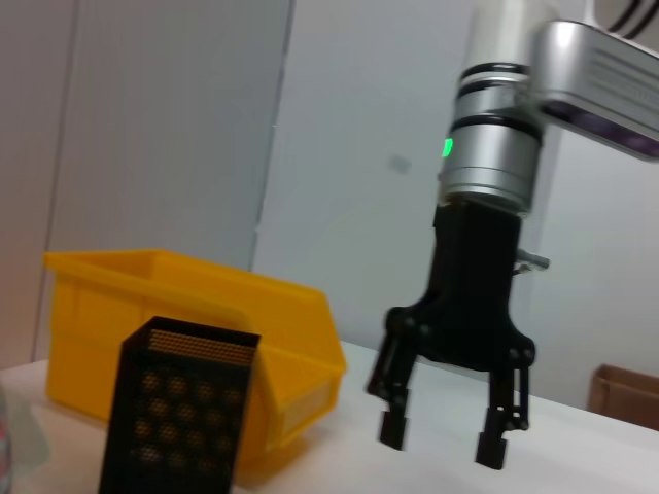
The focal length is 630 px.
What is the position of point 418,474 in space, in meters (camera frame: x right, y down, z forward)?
(0.076, 0.178, 0.499)

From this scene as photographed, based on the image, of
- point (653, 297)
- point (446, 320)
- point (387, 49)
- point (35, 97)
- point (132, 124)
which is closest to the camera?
point (446, 320)

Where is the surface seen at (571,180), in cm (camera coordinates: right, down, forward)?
(100.5, -28.1, 254.8)

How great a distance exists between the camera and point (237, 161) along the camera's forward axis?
0.852 m

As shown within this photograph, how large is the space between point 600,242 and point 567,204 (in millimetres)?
199

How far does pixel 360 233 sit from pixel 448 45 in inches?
11.04

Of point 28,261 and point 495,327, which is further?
point 28,261

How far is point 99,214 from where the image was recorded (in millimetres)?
627

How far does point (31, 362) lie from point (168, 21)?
0.372 m

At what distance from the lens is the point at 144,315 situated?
455 mm

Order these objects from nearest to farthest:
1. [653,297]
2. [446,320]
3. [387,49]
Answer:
1. [446,320]
2. [387,49]
3. [653,297]

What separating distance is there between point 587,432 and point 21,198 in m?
0.610

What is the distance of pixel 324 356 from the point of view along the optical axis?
0.538 meters

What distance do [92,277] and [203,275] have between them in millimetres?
128

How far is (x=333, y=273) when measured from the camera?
0.911m

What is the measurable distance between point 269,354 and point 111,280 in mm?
158

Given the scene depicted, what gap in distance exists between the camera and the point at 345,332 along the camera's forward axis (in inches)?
35.73

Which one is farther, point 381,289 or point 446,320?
point 381,289

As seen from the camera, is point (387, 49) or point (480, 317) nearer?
point (480, 317)

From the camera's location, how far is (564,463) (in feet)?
1.906

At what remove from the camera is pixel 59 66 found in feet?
1.797

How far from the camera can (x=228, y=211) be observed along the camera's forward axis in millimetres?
855

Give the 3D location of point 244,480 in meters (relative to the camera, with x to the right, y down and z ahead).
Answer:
(-0.054, 0.161, 0.440)
